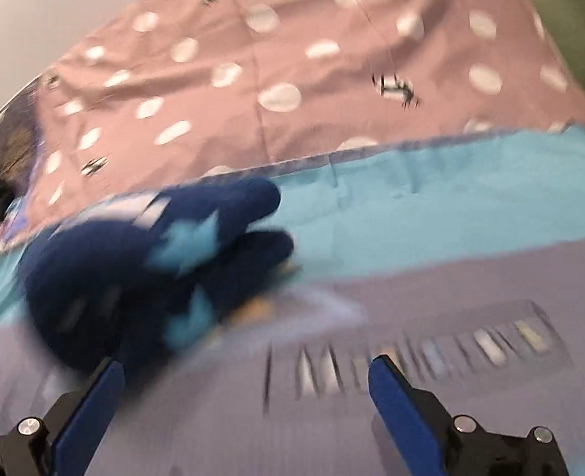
Quick one: depth of the garment at (131, 272) in centimeters? No need to be exact. Format: JSON

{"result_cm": 17}

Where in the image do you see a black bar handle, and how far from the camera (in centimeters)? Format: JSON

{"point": null, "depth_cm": null}

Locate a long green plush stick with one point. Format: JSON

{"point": null}

Is the point at (285, 344) out past 7cm from the camera? Format: JSON

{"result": true}

